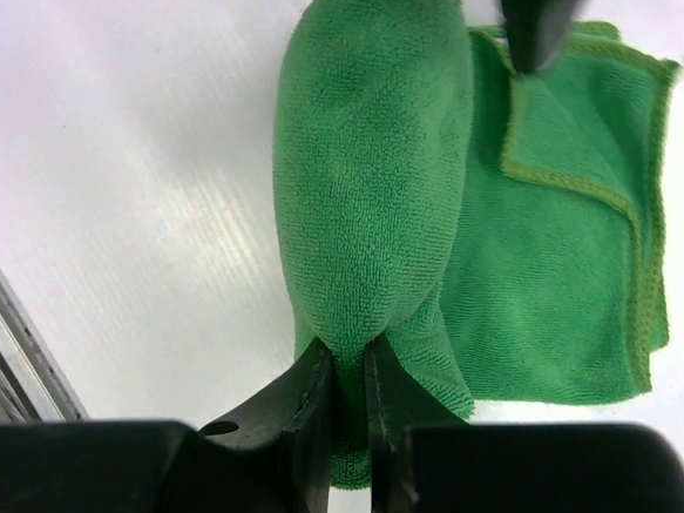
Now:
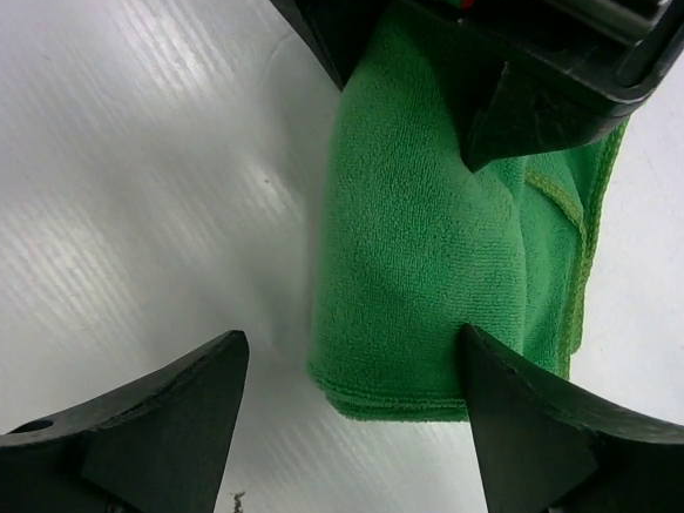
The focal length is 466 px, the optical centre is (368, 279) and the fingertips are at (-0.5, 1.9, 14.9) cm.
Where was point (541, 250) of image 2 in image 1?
[587, 246]
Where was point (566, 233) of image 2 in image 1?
[615, 221]
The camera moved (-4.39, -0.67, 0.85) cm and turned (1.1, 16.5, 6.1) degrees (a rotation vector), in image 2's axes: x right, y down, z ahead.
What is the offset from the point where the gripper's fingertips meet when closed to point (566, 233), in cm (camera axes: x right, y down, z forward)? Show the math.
In image 1: (615, 221)
Lens distortion: small
Corrected for the turn = (615, 221) rotated by (-1.1, -16.5, -6.1) degrees = (456, 219)
Disparity in x = 456 − 566 = -110 px
Pixels from centre = 456 − 368 = 88 px
Depth = (focal length × move right − pixels from centre × move ahead) ÷ disparity = (466 × (-4.39) − 88 × 0.85) ÷ (-110) = (-2045.74 − 74.8) ÷ (-110) = -2120.54 ÷ (-110) = 19.3 cm
Right of the camera = (x − centre x) × depth ÷ focal length = (566 − 368) × 19.3 ÷ 466 = 8.2 cm
Down from the camera = (y − centre y) × depth ÷ focal length = (233 − 279) × 19.3 ÷ 466 = -1.9 cm
From the fingertips = (right, down, depth) − fingertips = (8.2, -1.9, 19.3) − (-0.5, 1.9, 14.9) = (8.7, -3.8, 4.4) cm
Between the fingers? no
